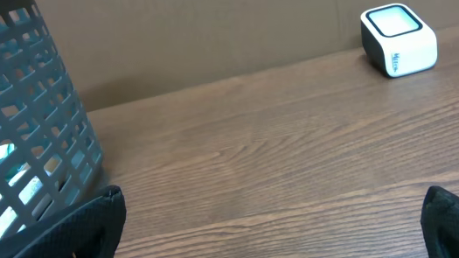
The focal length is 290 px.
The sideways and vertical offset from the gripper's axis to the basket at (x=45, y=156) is 227 mm to the left and 103 mm down.
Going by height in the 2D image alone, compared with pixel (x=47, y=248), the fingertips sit higher.
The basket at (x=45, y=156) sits 296 mm from the gripper's fingertips.
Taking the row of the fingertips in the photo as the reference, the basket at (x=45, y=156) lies above it.
